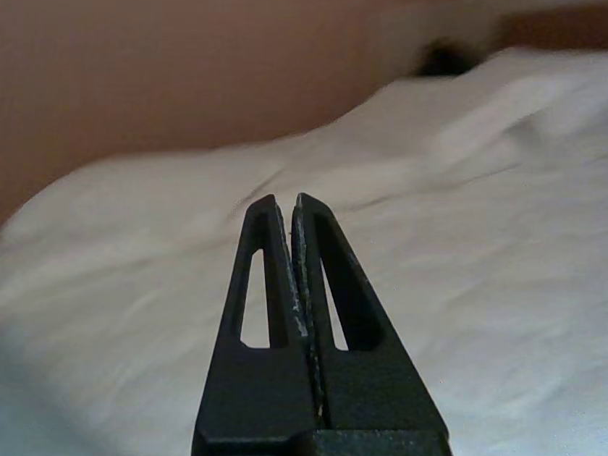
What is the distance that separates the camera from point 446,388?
710mm

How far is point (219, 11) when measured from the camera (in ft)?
7.25

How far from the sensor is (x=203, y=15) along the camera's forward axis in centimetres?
219.4

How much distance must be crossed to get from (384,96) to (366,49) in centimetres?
79.7

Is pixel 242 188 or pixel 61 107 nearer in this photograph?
pixel 242 188

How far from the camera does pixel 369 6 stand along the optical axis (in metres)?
2.42

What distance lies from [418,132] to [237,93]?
1243 mm

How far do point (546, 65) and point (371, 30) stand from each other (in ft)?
3.71

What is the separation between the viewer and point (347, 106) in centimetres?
258.7

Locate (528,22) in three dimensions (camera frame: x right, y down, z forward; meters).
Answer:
(0.859, -0.793, 1.881)

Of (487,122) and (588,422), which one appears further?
(487,122)

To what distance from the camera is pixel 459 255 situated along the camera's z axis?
3.498ft

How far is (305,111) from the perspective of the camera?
8.295 ft

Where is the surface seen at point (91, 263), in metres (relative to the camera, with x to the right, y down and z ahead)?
(-0.545, 0.090, 1.152)

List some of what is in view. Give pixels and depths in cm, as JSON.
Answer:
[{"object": "white duvet", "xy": [515, 292], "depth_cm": 91.7}]

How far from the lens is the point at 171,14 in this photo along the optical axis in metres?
2.15

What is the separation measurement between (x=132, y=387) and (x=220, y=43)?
190.3 cm

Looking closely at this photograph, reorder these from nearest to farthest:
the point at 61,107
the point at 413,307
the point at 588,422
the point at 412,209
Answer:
the point at 588,422, the point at 413,307, the point at 412,209, the point at 61,107
